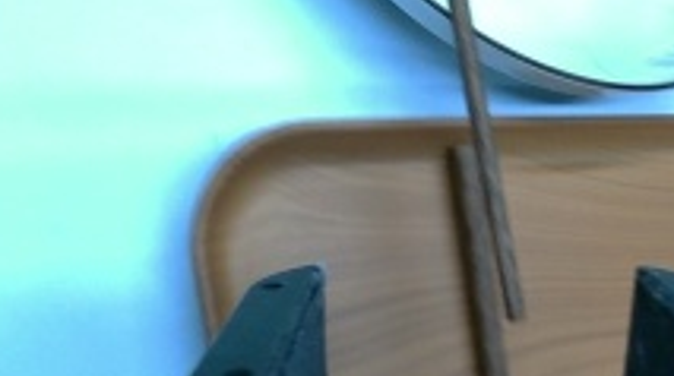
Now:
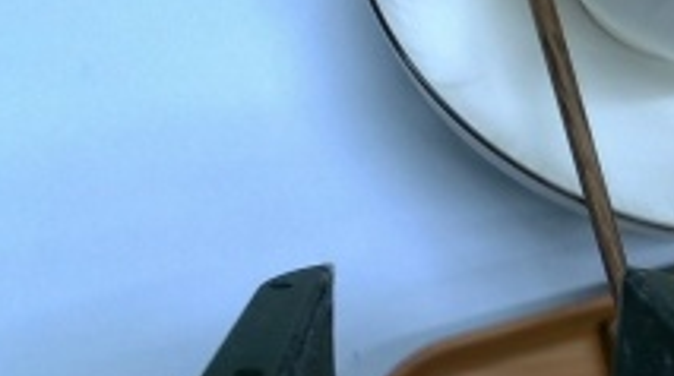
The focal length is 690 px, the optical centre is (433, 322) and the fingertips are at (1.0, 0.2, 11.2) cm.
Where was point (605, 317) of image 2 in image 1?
[454, 141]
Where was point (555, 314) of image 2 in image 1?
[403, 125]
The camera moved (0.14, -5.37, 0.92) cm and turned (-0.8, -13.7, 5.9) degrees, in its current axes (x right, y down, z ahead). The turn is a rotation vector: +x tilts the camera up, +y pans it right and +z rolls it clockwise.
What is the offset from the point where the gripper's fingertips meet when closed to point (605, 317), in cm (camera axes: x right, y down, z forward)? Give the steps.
Same point in image 1: (454, 141)
Lens distortion: small
With the camera's turn undone = (454, 141) rotated by (0.8, 13.7, -5.9) degrees = (603, 114)
Disparity in y = 114 - 317 = -203 px
Pixels from centre = 114 - 322 = -208 px
Depth = (focal length * move down - pixels from centre * move ahead) / disparity = (690 * (-5.37) - (-208) * 0.92) / (-203) = (-3705.3 - (-191.36)) / (-203) = -3513.94 / (-203) = 17.3 cm
Right of the camera = (x - centre x) * depth / focal length = (605 - 433) * 17.3 / 690 = 4.3 cm
Down from the camera = (y - centre y) * depth / focal length = (317 - 322) * 17.3 / 690 = -0.1 cm
From the fingertips = (right, down, depth) - fingertips = (4.3, -0.1, 17.3) - (1.0, 0.2, 11.2) = (3.3, -0.3, 6.1) cm
Would the fingertips close on that exact spot? no
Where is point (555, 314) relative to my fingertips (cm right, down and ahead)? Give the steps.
Same point in image 1: (403, 125)
Lens distortion: small
With the camera's turn undone = (403, 125) rotated by (0.8, 13.7, -5.9) degrees = (548, 107)
Disparity in y = 107 - 314 = -207 px
Pixels from centre = 107 - 322 = -215 px
Depth = (focal length * move down - pixels from centre * move ahead) / disparity = (690 * (-5.37) - (-215) * 0.92) / (-207) = (-3705.3 - (-197.8)) / (-207) = -3507.5 / (-207) = 16.9 cm
Right of the camera = (x - centre x) * depth / focal length = (555 - 433) * 16.9 / 690 = 3.0 cm
Down from the camera = (y - centre y) * depth / focal length = (314 - 322) * 16.9 / 690 = -0.2 cm
From the fingertips = (right, down, depth) - fingertips = (3.0, -0.2, 16.9) - (1.0, 0.2, 11.2) = (2.0, -0.4, 5.7) cm
Would the fingertips close on that exact spot? no
